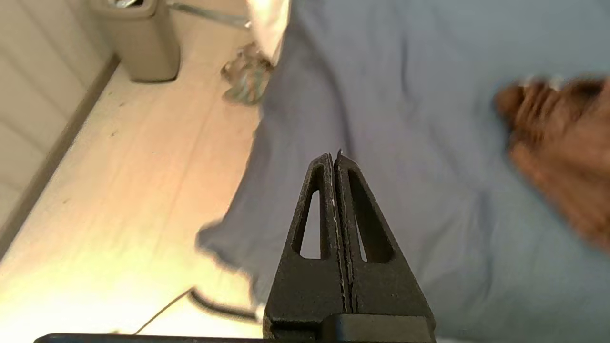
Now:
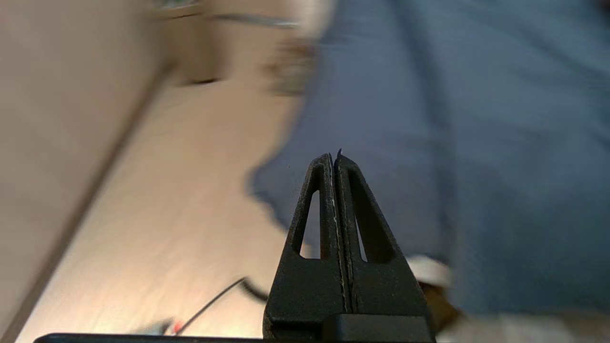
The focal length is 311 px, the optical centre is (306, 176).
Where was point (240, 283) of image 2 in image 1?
[188, 293]
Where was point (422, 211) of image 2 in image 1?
hidden
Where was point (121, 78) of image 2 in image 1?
[63, 75]
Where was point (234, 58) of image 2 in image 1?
[190, 56]
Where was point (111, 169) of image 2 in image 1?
[52, 172]
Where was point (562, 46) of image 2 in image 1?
[464, 152]
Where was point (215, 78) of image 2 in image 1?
[169, 78]
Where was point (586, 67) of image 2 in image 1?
[477, 175]
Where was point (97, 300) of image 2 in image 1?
[38, 311]
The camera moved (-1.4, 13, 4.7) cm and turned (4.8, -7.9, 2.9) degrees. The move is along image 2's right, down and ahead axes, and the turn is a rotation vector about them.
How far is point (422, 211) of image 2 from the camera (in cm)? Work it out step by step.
Same point in image 1: hidden, so can't triangulate
Depth ≈ 32.1 cm
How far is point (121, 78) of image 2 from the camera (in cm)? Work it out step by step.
Same point in image 1: (63, 75)
Lens distortion: small
Without the rotation = (63, 75) rotated by (-4.8, 7.9, -2.9) degrees = (126, 121)
Shift in y = 121 - 78 = 43 px
Pixels from centre = 121 - 176 = -55 px
Depth = (focal length · move down - pixels from centre · move ahead) / shift = (311 · 13 - (-55) · 4.7) / 43 = (4043 - (-258.5)) / 43 = 4301.5 / 43 = 100.0 cm
